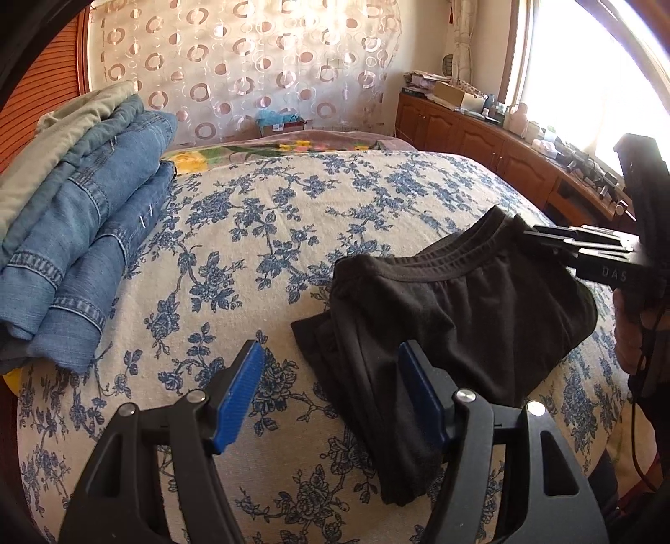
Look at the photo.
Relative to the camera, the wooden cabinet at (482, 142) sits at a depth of 119.3 centimetres.
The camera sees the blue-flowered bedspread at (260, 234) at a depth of 20.9 centimetres.
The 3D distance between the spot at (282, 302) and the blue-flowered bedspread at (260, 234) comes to 7.4 centimetres.
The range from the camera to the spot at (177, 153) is 95.4 centimetres.
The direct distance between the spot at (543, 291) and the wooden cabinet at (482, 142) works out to 151.5 centimetres.
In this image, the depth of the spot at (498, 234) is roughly 17.9 centimetres.
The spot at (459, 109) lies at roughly 126.3 centimetres from the camera.
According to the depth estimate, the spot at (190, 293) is 16.2 centimetres from the camera.
